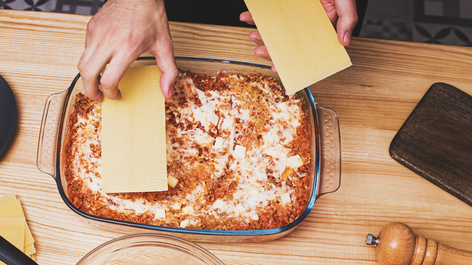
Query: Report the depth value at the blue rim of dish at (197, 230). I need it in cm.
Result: 59.0 centimetres
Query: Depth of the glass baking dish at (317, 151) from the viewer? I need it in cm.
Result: 65.3 centimetres
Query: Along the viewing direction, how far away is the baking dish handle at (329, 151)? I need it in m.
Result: 0.652 metres
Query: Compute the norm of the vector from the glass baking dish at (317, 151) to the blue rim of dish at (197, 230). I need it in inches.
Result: 7.7 inches
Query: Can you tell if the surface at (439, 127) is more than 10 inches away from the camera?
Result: Yes
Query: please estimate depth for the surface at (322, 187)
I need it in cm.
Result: 63.8 centimetres
